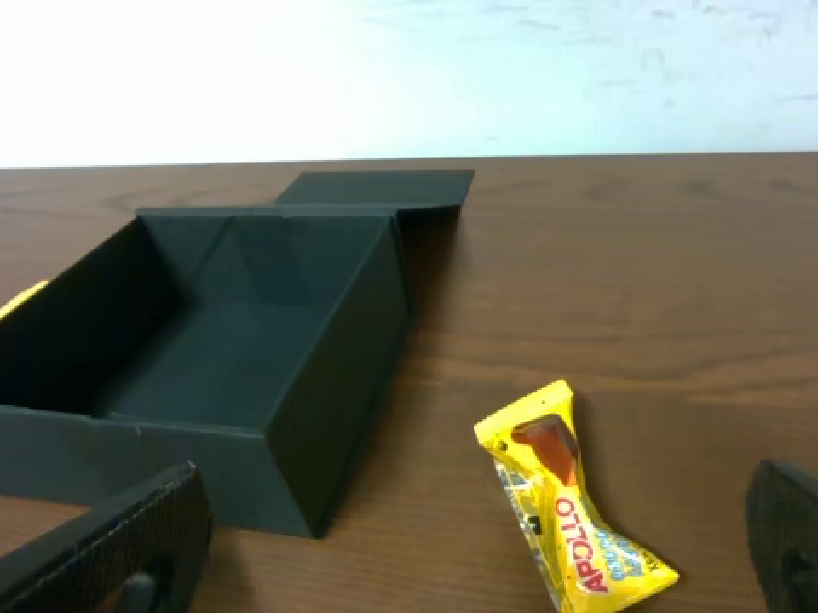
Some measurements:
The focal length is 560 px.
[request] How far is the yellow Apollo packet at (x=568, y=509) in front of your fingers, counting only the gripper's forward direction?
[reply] 10.1 cm
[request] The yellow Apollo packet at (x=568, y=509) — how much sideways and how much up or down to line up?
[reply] 4.1 cm right; 10.1 cm down
